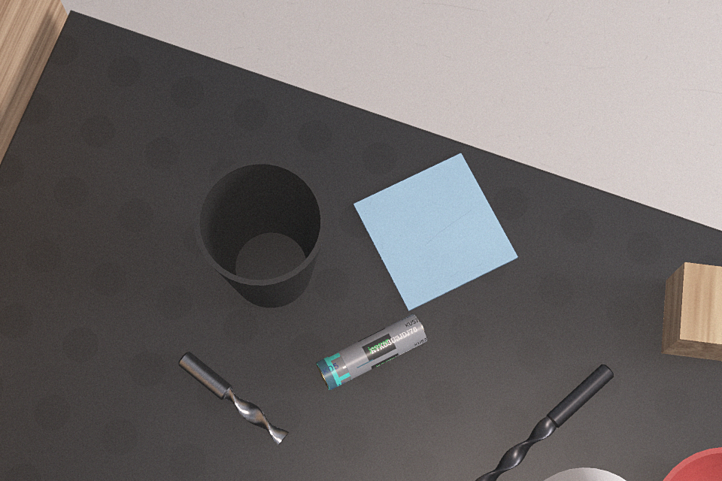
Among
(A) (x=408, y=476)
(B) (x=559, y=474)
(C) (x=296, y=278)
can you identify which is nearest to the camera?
(B) (x=559, y=474)

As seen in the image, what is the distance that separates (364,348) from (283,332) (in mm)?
53

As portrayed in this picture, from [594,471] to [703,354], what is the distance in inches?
6.82

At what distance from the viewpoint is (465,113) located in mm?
1740

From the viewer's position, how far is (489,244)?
2.590ft

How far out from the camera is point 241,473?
754 millimetres

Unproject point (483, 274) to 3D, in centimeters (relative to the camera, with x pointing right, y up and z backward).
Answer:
(7.4, -2.1, -78.7)

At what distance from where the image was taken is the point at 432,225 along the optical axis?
2.600 ft

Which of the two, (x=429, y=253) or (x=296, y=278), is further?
(x=429, y=253)

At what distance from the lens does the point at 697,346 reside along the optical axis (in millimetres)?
743

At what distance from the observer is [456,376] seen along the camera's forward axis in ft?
2.53

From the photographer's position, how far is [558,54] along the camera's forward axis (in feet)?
5.79

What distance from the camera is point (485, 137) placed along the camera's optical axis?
173.2cm

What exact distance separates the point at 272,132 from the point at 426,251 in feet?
0.40

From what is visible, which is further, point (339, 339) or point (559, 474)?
point (339, 339)

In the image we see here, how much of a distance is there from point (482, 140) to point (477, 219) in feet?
3.11

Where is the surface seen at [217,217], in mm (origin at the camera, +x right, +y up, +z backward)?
(-80, 13, -721)
